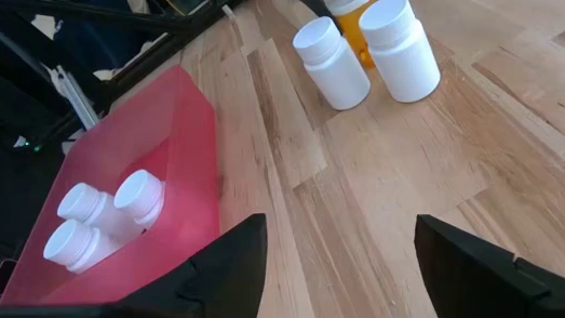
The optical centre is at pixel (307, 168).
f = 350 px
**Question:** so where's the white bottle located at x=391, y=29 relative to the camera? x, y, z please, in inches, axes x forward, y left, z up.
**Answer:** [8.9, -2.0, 3.5]

